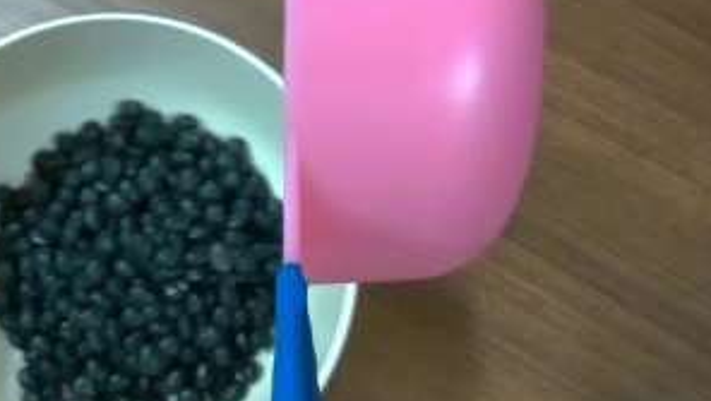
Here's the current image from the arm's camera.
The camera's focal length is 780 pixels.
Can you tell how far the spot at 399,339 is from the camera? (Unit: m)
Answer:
0.349
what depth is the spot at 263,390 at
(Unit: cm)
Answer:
29.4
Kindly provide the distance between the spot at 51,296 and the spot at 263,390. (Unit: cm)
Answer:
8.9
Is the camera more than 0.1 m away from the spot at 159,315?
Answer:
Yes.
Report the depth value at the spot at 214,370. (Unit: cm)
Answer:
29.6
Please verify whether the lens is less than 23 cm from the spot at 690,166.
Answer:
No.
